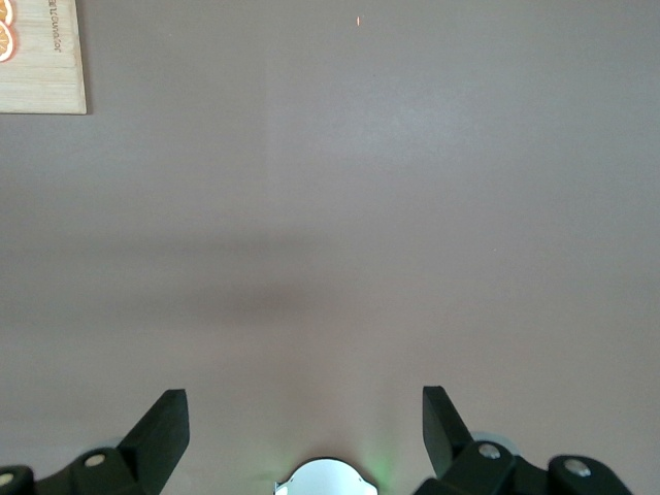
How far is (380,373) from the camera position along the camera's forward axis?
2.294 feet

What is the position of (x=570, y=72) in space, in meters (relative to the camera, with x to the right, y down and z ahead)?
(0.364, -0.270, 0.604)

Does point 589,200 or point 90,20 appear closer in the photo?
point 90,20

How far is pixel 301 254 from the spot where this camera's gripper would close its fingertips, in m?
0.50

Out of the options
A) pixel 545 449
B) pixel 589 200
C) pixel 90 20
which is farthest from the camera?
pixel 545 449

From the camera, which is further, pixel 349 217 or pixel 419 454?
pixel 419 454

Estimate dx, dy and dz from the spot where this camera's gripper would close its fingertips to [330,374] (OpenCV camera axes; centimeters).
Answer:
(0.7, 16.1, 53.5)

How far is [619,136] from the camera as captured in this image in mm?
622

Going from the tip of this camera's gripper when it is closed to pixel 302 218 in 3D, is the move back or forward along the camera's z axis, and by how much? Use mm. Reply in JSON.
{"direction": "forward", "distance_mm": 481}

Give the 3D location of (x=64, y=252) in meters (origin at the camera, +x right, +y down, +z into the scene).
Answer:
(-0.442, 0.005, 0.652)

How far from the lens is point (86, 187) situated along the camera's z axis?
63.1cm

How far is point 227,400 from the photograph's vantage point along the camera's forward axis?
0.71 metres

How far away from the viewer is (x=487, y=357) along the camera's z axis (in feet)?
2.28

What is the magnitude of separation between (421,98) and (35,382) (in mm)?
813

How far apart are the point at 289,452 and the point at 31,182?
63.3 cm

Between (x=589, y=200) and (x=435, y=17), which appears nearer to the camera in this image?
(x=435, y=17)

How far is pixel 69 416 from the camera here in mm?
711

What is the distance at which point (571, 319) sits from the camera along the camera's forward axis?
681 millimetres

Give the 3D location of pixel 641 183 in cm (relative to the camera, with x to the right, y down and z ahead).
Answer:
(49.9, -10.7, 63.6)

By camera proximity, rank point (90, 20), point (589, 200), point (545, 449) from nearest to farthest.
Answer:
point (90, 20) → point (589, 200) → point (545, 449)

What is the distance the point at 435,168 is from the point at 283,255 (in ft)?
0.92

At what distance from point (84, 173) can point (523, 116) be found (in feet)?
2.28

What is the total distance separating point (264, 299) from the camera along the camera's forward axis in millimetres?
671

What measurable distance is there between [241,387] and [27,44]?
0.63 metres

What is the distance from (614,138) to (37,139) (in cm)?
90.4

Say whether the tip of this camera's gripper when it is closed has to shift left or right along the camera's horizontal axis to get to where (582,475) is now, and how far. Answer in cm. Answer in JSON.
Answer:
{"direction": "right", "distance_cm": 6.8}

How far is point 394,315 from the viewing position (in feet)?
2.22
